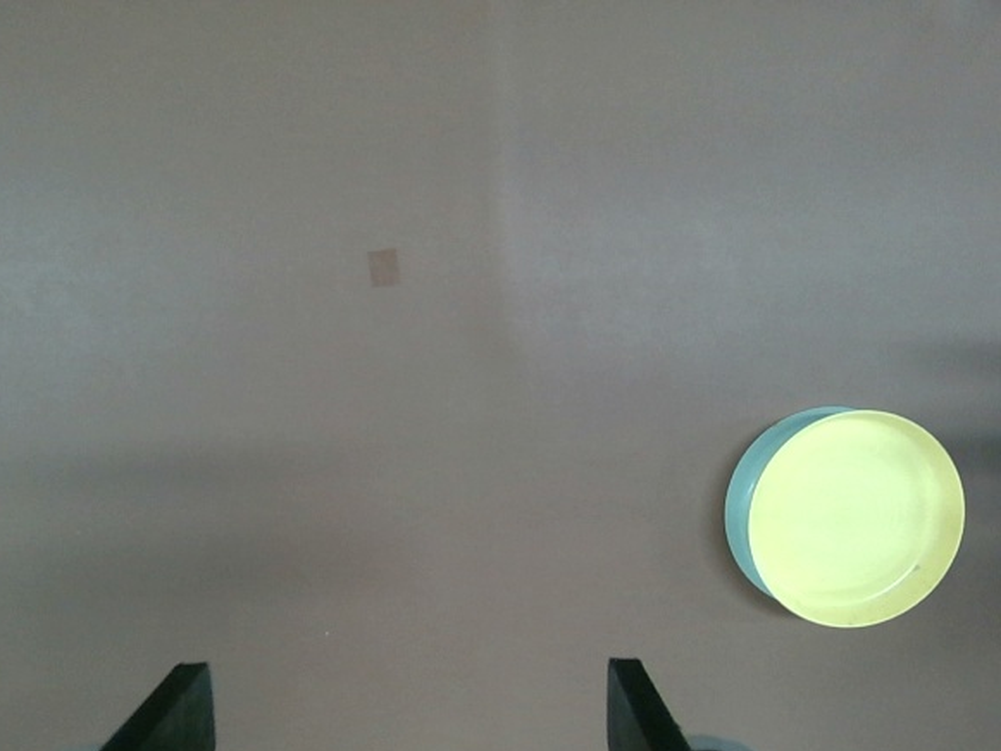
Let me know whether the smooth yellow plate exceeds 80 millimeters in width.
Yes.
